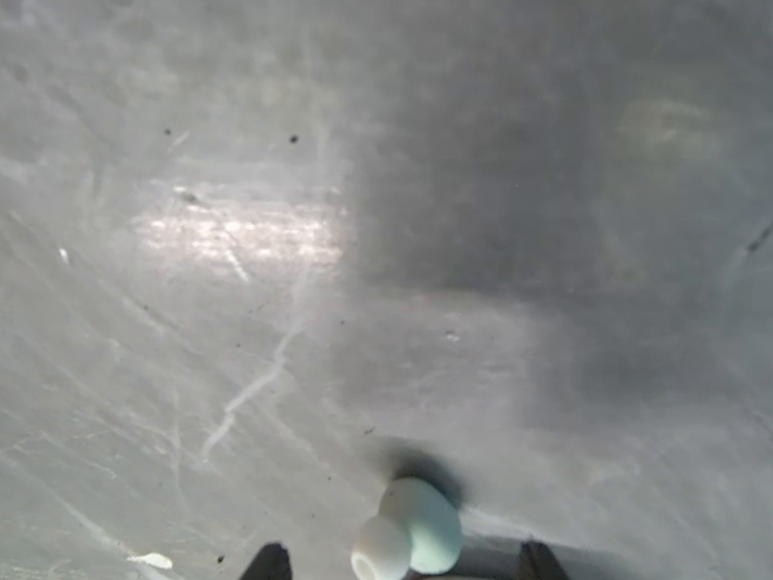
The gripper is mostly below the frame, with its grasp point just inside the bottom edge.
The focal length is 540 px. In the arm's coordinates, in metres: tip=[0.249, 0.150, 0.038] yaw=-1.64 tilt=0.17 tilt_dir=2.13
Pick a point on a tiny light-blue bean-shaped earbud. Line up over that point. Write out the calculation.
Tiny light-blue bean-shaped earbud: at (427, 524)
Spot straight below the gripper: (414, 442)
Error right in the image ~ 0.004 m
Error up in the image ~ -0.014 m
Image right, in the arm's axes = (cos(yaw), sin(yaw)) = (cos(-1.64), sin(-1.64)) = (-0.069, -0.998)
Image up, in the arm's axes = (-sin(yaw), cos(yaw)) = (0.998, -0.069)
Move = error right * image right + error up * image up = 0.004 * (-0.069, -0.998) + (-0.014) * (0.998, -0.069) = (-0.014, -0.003) m
Goal = tip + move = (0.249, 0.150) + (-0.014, -0.003) = (0.235, 0.147) m
Distance to move = sqrt((-0.014)**2 + (-0.003)**2) = 0.014 m
Lined up already (within 0.02 m)? 0.014 < 0.02, so yes
